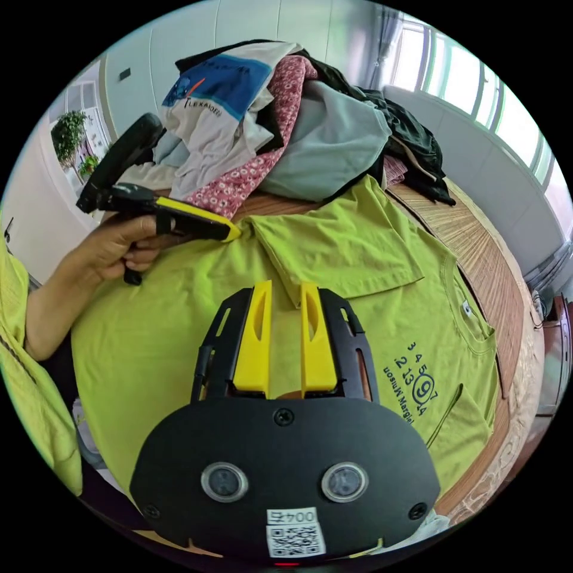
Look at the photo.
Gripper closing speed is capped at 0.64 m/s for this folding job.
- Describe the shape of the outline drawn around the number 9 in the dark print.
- The outline is a circle.
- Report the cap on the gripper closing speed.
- 0.64 m/s
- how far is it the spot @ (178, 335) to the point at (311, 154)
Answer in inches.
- 15.7 inches
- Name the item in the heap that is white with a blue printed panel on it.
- It looks like a printed t-shirt.
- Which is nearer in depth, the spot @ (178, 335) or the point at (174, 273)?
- the spot @ (178, 335)
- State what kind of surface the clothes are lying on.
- A wooden table
